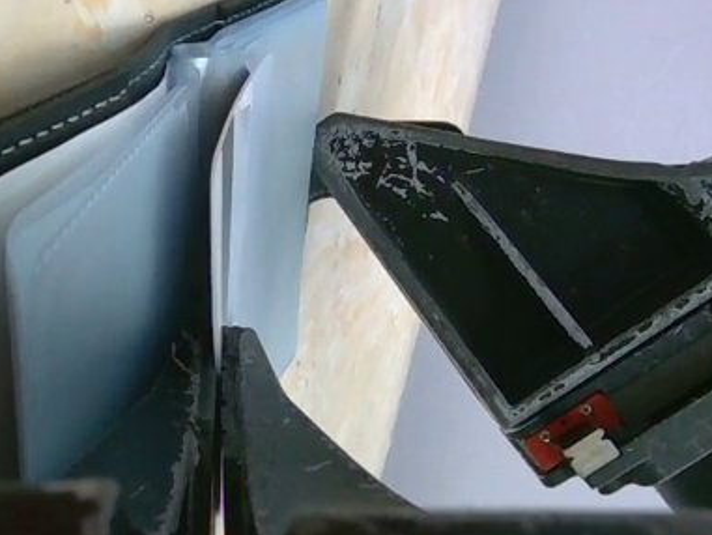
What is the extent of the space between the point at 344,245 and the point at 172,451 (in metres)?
0.218

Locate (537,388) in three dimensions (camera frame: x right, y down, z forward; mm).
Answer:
(37, 25, 181)

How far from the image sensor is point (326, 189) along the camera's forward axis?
0.213 meters

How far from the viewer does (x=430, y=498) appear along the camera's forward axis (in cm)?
65.9

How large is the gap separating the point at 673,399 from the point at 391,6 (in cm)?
16.7

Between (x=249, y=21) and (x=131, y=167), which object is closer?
(x=131, y=167)

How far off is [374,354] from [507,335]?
25.4 centimetres

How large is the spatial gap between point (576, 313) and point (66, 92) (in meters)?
0.121

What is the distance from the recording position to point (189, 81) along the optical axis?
12.3 centimetres

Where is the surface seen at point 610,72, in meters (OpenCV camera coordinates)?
(0.199, -0.158, 0.683)

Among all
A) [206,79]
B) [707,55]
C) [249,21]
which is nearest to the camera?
[206,79]

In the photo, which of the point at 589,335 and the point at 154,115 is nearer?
the point at 154,115

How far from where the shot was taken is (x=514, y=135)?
691 mm

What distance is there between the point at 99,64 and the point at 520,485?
0.595 m

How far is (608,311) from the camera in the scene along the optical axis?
0.597ft

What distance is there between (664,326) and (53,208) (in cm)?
13.0

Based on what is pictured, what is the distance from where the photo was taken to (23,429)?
9.2 centimetres

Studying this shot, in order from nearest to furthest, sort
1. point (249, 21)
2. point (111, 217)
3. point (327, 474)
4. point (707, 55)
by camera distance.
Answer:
point (327, 474) < point (111, 217) < point (249, 21) < point (707, 55)

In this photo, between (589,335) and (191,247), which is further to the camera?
(589,335)

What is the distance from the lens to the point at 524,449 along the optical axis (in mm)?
181

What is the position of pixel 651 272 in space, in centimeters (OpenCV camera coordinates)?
(6.1, 0.1, 18.2)

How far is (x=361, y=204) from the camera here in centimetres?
19.2

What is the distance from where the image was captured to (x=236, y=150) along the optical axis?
0.142m
